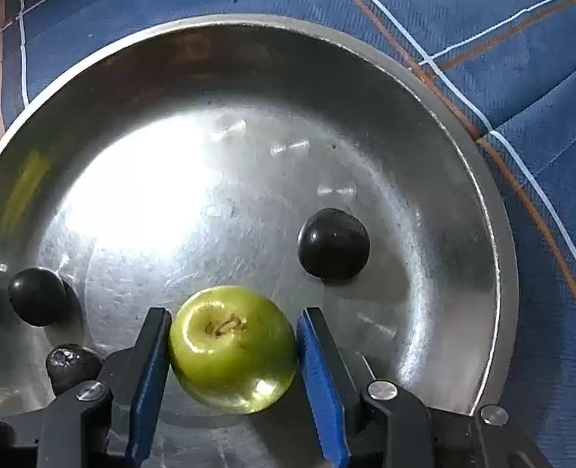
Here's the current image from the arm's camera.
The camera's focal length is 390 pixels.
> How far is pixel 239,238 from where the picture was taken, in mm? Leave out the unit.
162
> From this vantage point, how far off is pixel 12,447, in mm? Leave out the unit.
58
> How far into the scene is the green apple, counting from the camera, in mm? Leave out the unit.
98
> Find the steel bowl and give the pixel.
473,190
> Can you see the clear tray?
No
